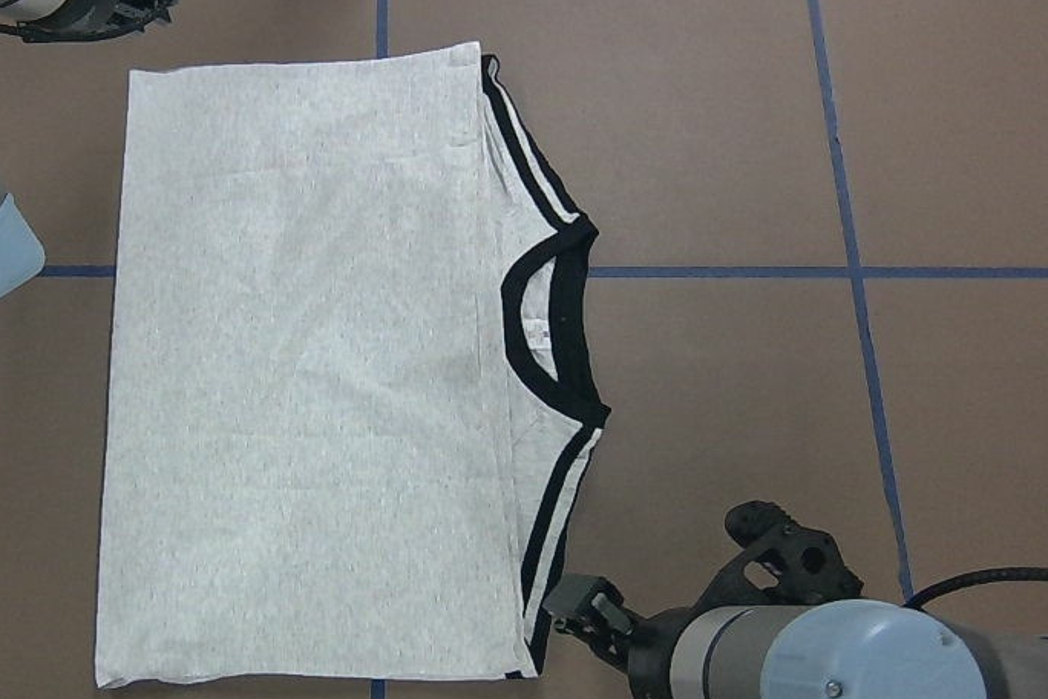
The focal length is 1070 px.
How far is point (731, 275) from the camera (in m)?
0.899
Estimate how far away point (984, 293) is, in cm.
89.6
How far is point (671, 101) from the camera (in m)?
0.969
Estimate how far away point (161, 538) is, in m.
0.815
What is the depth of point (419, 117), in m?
0.936
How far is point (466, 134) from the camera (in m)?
0.924
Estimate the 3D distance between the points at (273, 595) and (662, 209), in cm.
46.5
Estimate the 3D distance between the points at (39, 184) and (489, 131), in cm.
39.3
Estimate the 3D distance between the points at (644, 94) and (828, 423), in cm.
34.0
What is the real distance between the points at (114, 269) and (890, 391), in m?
0.642
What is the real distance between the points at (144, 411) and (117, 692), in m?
0.214
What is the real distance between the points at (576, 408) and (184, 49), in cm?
48.7
